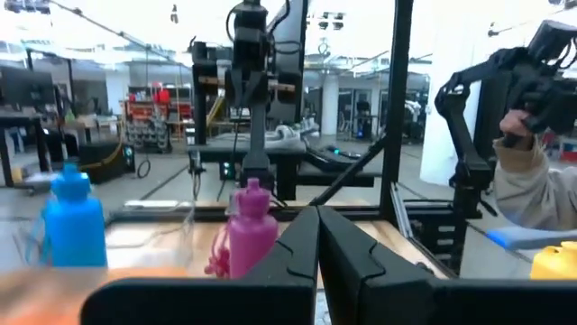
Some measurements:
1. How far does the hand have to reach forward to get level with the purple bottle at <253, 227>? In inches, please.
10.5in.
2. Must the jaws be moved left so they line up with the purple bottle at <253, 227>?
Yes.
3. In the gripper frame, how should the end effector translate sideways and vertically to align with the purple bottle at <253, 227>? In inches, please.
2.5in left / 6.7in down.
